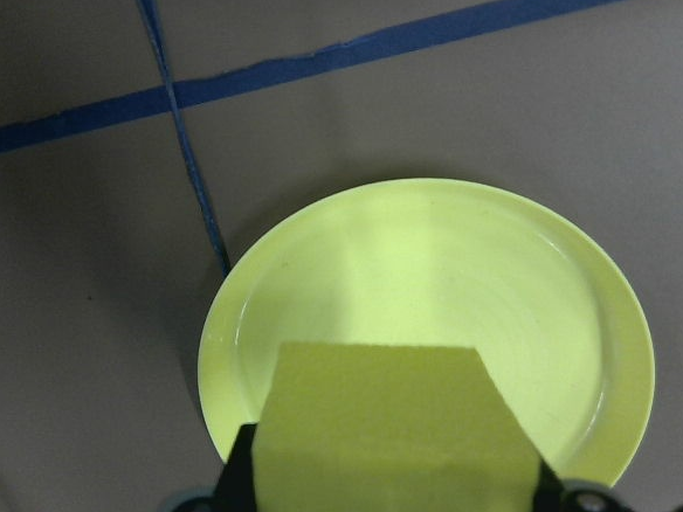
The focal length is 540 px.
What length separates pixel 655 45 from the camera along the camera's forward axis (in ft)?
0.684

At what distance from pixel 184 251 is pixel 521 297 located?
0.154 metres

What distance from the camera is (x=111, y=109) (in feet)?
0.753

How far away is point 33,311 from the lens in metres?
0.265

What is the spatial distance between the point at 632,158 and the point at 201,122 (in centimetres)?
18.0

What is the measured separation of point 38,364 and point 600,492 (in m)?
0.263

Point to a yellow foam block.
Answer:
(387, 433)

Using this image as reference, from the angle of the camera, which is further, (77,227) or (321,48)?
(77,227)

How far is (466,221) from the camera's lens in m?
0.231

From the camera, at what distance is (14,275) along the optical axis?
10.21 inches

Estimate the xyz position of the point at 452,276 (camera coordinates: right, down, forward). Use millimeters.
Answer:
(49, 9, 241)

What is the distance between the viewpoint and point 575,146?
22.3 centimetres

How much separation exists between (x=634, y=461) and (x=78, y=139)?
1.005 ft

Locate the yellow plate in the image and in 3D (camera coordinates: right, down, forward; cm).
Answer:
(428,286), at (3.9, 1.4, 24.3)

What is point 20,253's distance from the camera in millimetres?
255

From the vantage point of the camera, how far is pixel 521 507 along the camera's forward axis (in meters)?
0.120

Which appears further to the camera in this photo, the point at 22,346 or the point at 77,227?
the point at 22,346

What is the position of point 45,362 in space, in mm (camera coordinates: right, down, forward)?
(-151, 55, 275)

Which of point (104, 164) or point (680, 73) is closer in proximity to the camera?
point (680, 73)
